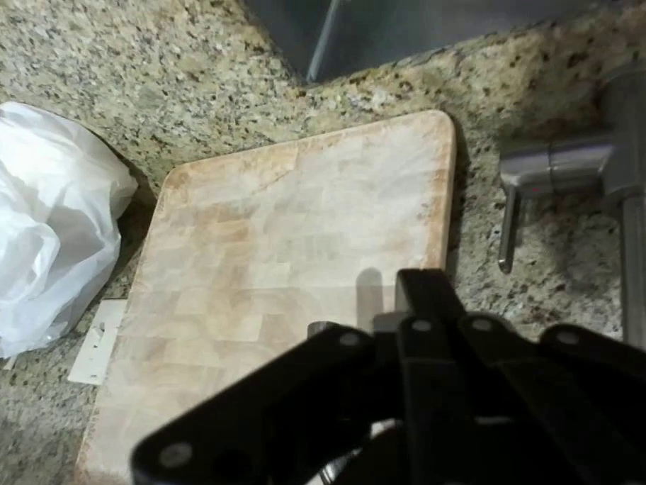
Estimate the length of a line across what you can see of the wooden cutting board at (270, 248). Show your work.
Actual span ≈ 43.7 cm
Edges: (107, 373), (446, 115)
Apparent span = sqrt((446 - 107)^2 + (373 - 115)^2) = 426 px
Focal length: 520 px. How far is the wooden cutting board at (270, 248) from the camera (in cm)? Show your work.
Depth = focal length * actual span / apparent span = 520 * 43.7 / 426 = 53.3 cm
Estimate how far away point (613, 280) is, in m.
0.388
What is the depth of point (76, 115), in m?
0.606
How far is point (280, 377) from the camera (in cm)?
10.6
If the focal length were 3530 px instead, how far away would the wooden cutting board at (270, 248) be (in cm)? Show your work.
Depth = focal length * actual span / apparent span = 3530 * 43.7 / 426 = 362.1 cm
